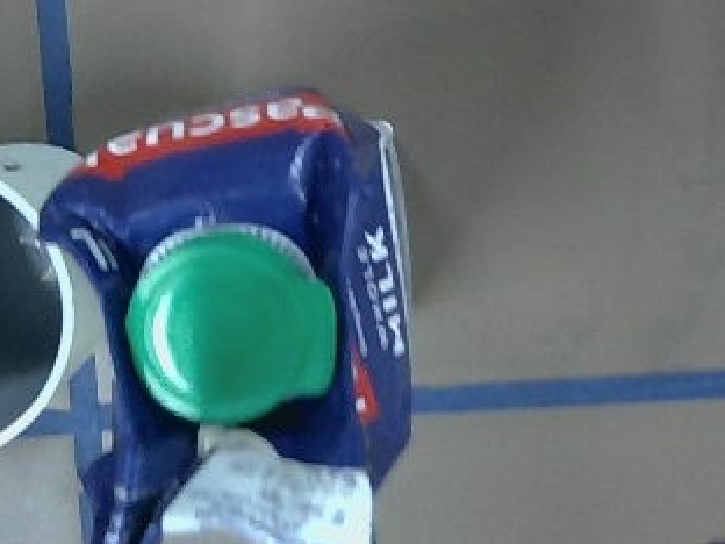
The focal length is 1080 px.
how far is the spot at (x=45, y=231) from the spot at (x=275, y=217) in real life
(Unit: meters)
0.041 m
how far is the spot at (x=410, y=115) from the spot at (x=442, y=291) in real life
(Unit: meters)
0.060 m
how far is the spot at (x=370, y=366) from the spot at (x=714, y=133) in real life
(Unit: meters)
0.218 m
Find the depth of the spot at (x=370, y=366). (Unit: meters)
0.180 m
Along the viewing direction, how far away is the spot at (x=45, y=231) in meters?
0.185 m
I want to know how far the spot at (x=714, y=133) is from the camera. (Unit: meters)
0.357 m
